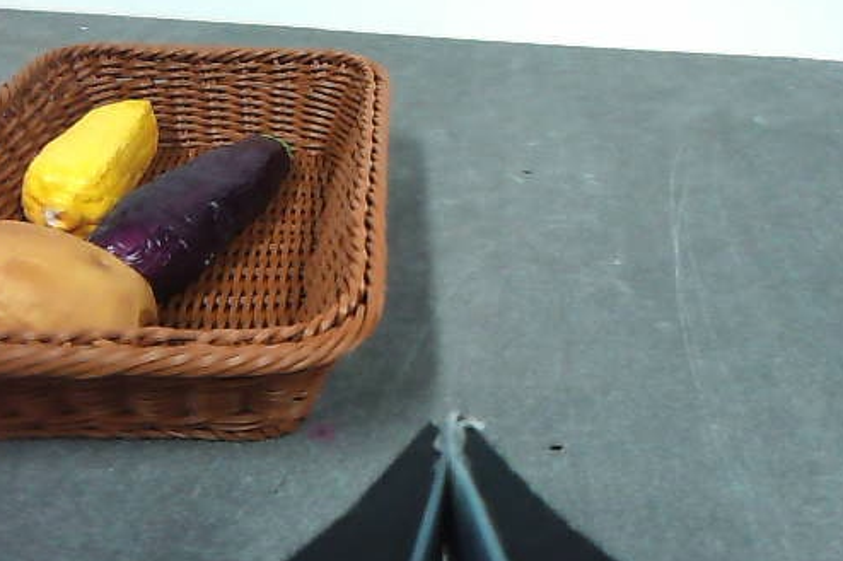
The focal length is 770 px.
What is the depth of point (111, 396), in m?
0.252
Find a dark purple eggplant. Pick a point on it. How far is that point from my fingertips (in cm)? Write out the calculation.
Where the fingertips would meet: at (456, 439), depth: about 13.4 cm
Dark purple eggplant: at (168, 225), depth: about 31.5 cm
Forward = object depth - fingertip depth = 31.5 - 13.4 = 18.1 cm
Right of the fingertips: about -11.8 cm
Down from the fingertips: about -5.2 cm
Straight-line distance = sqrt(forward^2 + right^2 + down^2) = sqrt(18.1^2 + (-11.8)^2 + (-5.2)^2) = 22.2 cm
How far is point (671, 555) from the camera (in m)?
0.257
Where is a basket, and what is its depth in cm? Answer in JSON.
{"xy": [236, 360], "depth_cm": 23.0}
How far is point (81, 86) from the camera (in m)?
0.432
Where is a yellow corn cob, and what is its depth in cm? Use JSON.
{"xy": [86, 169], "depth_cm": 34.2}
